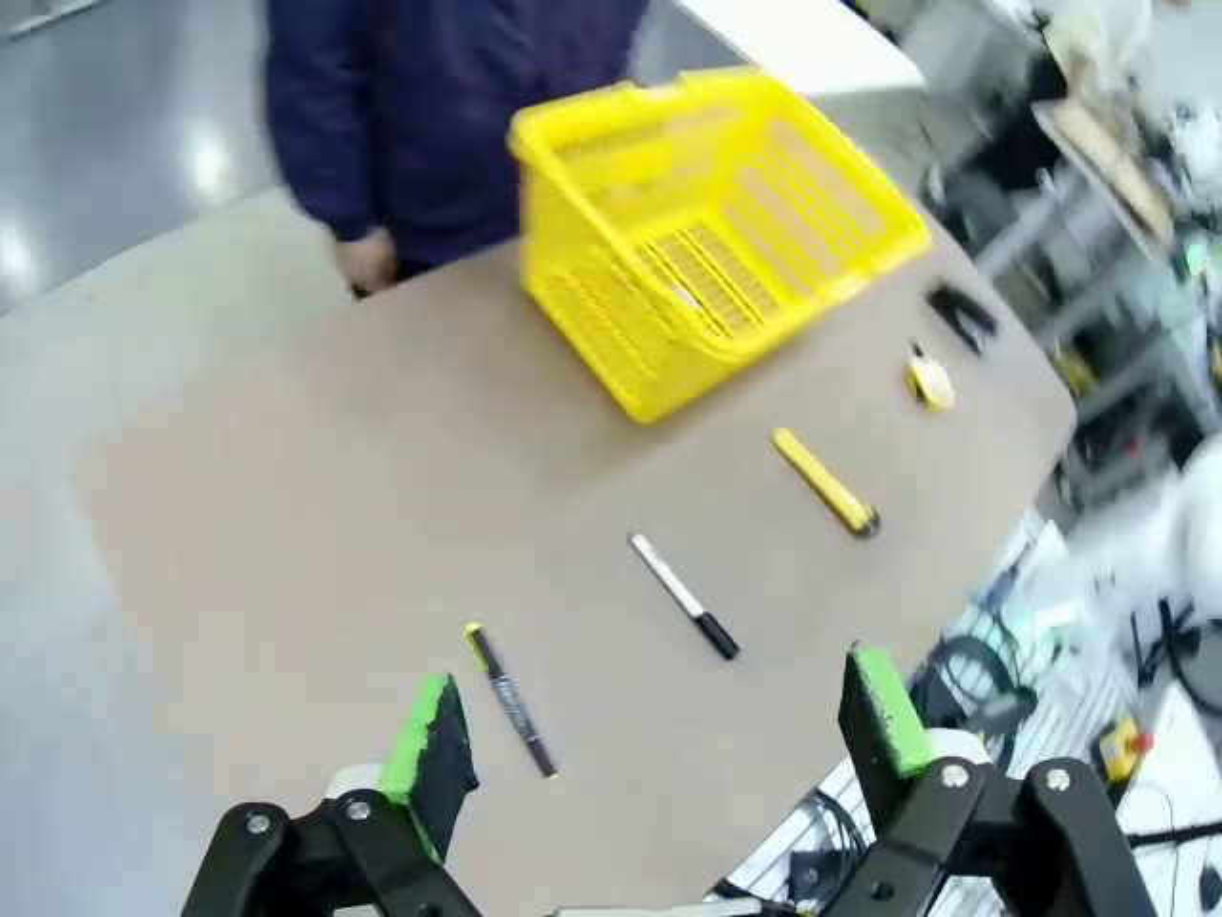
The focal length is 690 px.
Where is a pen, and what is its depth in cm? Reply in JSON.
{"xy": [680, 593], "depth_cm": 59.0}
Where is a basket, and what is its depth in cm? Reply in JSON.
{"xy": [701, 214], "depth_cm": 77.8}
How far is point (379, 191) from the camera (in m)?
0.793
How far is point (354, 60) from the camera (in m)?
0.602
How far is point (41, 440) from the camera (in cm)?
117.9
